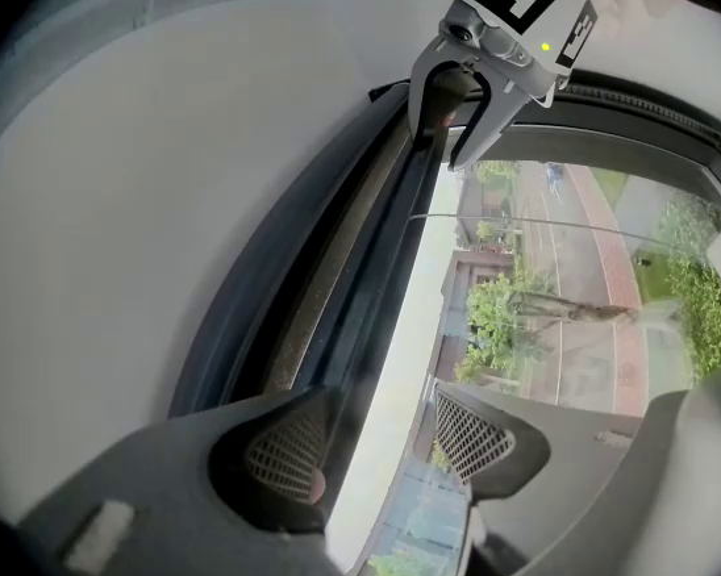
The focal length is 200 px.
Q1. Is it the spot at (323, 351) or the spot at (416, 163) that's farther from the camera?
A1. spot at (416, 163)

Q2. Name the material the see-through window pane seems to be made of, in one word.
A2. Glass

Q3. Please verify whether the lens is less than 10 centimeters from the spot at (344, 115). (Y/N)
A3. N

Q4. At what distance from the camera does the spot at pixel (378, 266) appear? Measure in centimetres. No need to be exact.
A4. 11

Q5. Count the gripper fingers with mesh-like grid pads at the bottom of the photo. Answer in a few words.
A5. Two gripper fingers

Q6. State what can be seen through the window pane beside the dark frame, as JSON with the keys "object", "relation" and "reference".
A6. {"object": "street with trees", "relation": "seen through", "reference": "window pane"}

